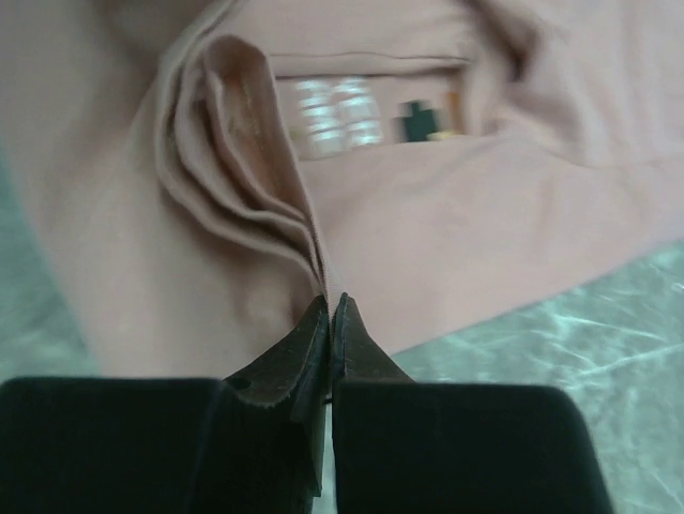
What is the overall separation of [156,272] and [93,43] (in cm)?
10.8

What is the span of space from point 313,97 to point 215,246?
0.10 meters

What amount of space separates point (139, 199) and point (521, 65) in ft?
0.71

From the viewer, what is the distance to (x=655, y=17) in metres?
0.28

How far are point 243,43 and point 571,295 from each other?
250 millimetres

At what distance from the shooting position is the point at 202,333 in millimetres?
200

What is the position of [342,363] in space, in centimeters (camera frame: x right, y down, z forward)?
(0.0, 2.2, 8.8)

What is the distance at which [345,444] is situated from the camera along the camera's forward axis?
0.03m

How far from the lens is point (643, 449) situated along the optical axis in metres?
0.31

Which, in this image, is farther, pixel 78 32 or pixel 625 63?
pixel 625 63

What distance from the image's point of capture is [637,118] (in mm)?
281

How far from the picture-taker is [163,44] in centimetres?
19.7

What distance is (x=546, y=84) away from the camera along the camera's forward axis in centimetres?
23.9

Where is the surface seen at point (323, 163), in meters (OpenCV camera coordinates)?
(-0.010, -0.051, 0.228)

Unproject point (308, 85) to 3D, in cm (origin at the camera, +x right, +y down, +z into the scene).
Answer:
(-1.7, -9.1, 22.2)

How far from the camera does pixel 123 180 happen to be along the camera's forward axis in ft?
0.63

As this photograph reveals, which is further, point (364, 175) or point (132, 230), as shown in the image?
point (364, 175)

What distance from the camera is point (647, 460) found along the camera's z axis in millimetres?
312

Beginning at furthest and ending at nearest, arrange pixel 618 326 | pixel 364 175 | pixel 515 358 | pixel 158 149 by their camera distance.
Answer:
1. pixel 618 326
2. pixel 515 358
3. pixel 364 175
4. pixel 158 149

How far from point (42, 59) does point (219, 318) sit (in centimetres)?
14.0

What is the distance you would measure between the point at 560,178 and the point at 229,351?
22.8cm

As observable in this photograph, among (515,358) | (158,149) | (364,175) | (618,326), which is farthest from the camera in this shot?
(618,326)

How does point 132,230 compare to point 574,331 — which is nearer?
point 132,230
